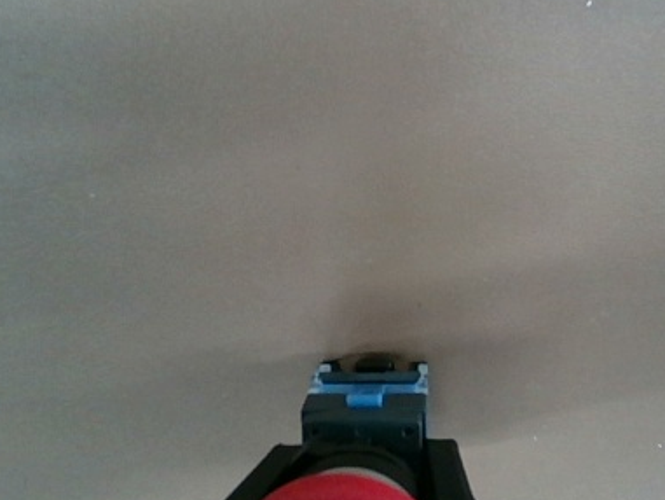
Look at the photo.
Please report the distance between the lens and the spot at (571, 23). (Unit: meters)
0.144 meters
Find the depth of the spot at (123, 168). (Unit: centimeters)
16.5 centimeters
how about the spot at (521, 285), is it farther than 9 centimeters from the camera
yes
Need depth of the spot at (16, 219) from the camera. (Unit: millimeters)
172 millimeters
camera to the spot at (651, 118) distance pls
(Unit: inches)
6.0 inches
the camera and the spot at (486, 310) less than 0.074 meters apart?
no
